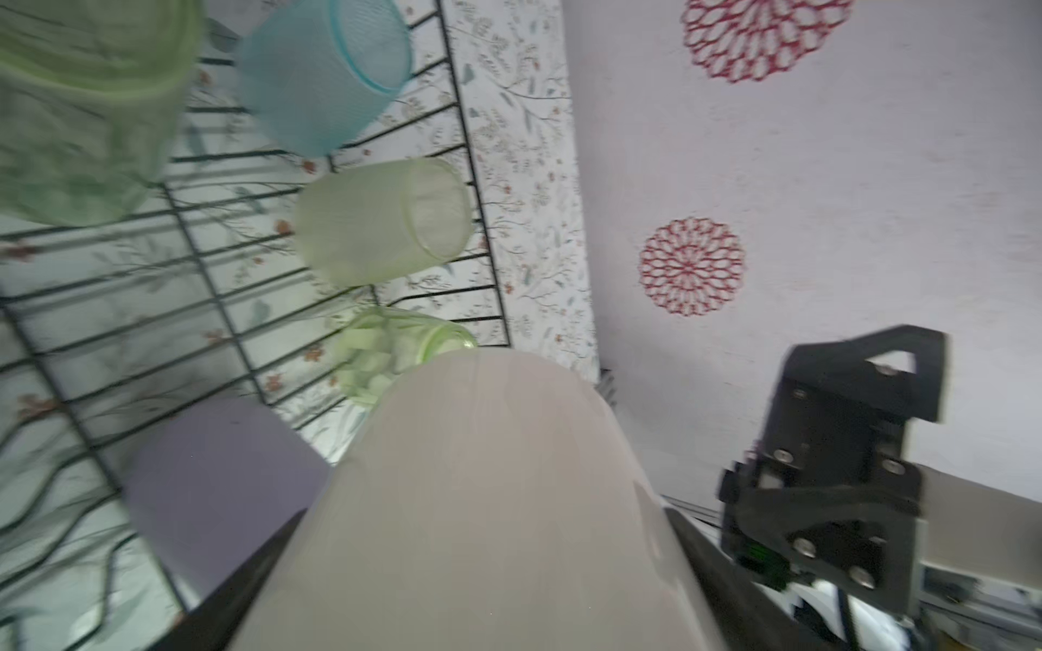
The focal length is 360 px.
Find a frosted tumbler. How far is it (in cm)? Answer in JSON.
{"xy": [381, 224], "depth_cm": 21.3}
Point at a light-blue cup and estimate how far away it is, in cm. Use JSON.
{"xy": [327, 57], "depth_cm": 19.1}
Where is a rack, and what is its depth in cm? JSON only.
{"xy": [186, 259], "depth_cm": 23.5}
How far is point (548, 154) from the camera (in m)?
0.583
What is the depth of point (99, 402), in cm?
20.7
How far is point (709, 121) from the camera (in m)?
0.580
